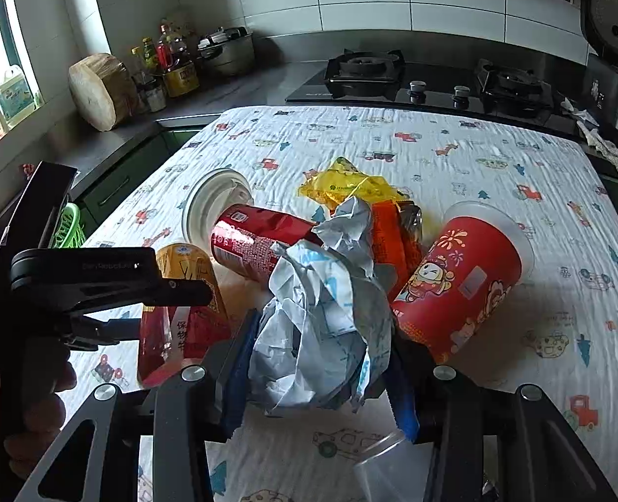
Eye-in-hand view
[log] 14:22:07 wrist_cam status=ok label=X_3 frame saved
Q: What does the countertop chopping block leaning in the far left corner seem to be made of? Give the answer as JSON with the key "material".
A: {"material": "wood"}
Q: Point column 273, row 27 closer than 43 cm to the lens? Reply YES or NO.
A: NO.
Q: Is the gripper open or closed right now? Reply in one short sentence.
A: The gripper is open, with its jaws spread apart on either side of a crumpled wrapper.
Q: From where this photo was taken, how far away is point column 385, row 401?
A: 20.4 cm.
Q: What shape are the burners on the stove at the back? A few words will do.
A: Round, with raised supports
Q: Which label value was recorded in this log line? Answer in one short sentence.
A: The recorded label value is X_3.
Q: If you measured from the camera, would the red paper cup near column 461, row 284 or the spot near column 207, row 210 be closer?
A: The red paper cup.
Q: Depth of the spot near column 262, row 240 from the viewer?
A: 25.0 cm.
